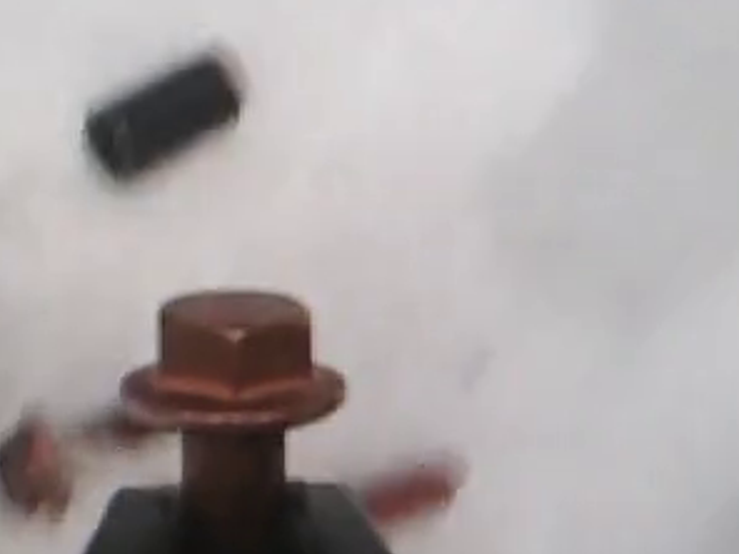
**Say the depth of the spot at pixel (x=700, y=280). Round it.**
17 in

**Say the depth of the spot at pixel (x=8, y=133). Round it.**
13 in

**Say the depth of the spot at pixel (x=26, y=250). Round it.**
12 in

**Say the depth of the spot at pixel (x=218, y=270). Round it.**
13 in

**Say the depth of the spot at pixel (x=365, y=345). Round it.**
14 in

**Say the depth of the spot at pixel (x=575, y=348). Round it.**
16 in

